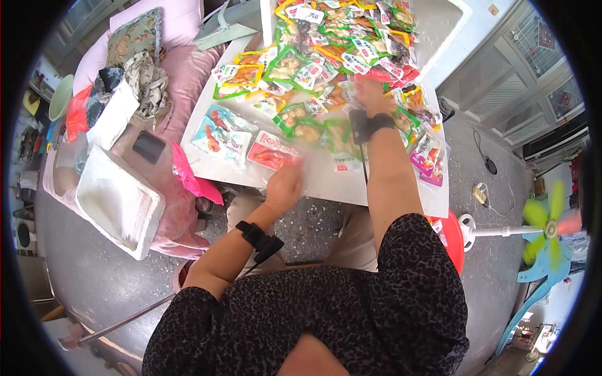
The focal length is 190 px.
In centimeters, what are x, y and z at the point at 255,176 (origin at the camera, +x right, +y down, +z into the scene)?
(-10.6, -2.8, 43.0)

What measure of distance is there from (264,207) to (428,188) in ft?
1.43

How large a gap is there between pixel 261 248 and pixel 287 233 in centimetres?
50.1

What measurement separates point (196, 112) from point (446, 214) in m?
0.79

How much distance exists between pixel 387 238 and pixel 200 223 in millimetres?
805

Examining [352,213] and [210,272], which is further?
[352,213]

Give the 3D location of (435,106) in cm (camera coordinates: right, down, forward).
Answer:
(46.9, -28.8, 51.1)

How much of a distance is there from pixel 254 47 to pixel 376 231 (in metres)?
0.63

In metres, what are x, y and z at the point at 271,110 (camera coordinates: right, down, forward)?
(-0.076, -0.196, 0.453)

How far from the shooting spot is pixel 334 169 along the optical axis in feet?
1.42

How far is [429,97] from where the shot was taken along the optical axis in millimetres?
527

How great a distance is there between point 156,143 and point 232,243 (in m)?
0.44

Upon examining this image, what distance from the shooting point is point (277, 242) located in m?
0.40

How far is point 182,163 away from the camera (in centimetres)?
42.3

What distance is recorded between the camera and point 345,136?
0.46 metres

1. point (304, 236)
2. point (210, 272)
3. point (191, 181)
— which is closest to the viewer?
point (210, 272)

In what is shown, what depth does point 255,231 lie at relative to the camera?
0.36 metres

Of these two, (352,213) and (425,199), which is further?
(352,213)

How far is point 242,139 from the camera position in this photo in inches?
16.80

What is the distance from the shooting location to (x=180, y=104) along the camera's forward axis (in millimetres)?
499

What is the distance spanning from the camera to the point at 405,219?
0.720 feet

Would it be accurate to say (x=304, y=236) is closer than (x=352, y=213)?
No

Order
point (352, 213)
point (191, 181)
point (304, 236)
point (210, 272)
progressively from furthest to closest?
point (304, 236) > point (352, 213) > point (191, 181) > point (210, 272)
